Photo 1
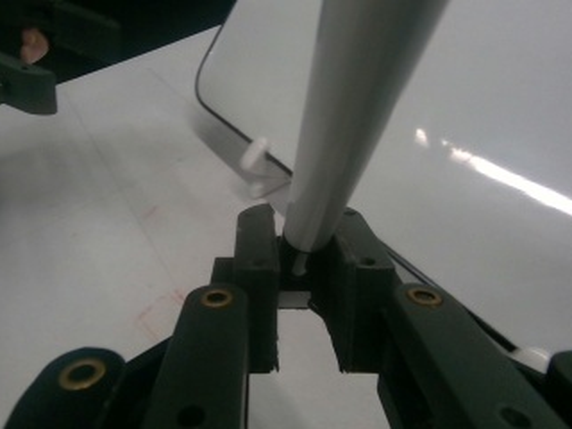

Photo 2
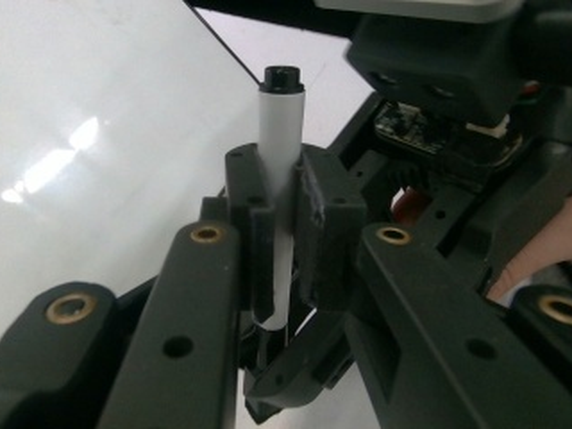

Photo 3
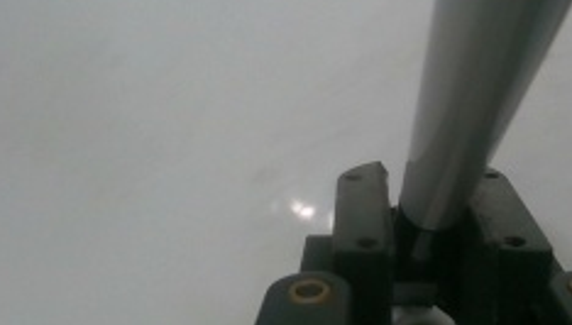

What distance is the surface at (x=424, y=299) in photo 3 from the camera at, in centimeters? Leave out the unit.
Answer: 9.2
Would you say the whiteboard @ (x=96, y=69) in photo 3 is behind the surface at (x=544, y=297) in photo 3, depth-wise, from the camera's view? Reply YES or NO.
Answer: YES.
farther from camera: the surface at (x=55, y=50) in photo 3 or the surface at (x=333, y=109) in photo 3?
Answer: surface at (x=55, y=50) in photo 3
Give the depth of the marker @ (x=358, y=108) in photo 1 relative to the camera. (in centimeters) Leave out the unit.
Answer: 5.0
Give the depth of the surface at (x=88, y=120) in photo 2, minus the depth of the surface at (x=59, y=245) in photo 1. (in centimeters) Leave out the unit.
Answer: -4.3
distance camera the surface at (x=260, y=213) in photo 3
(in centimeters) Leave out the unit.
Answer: 14.3
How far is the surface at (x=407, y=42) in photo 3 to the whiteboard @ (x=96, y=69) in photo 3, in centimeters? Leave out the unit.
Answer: 11.2
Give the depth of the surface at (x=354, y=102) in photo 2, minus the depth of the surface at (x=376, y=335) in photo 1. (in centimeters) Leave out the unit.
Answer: 29.4
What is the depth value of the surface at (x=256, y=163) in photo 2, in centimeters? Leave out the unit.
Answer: 10.1
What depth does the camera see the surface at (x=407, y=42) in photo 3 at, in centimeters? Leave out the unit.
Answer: 13.8
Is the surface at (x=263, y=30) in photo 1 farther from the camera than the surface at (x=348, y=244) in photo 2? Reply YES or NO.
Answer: YES.
